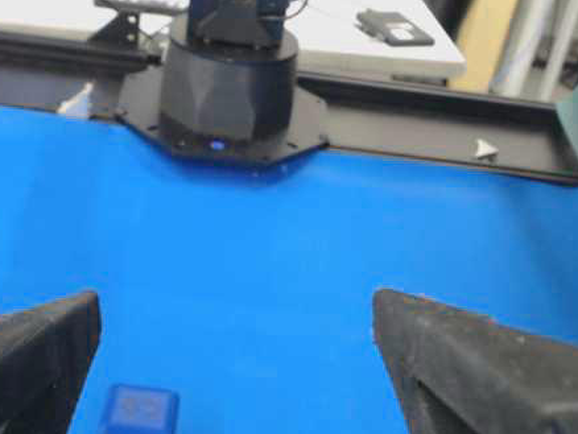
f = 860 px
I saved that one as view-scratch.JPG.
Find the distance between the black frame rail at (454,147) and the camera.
88.2 cm

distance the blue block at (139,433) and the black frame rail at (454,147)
53.8 cm

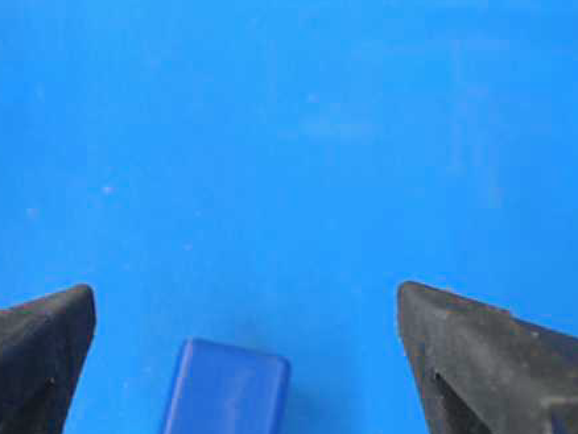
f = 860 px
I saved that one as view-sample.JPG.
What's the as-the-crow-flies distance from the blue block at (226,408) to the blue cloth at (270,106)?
13.9 cm

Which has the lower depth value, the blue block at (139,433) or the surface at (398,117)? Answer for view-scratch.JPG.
The blue block at (139,433)

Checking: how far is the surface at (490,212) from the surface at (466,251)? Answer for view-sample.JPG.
2.0 cm

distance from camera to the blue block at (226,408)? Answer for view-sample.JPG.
28.5 cm

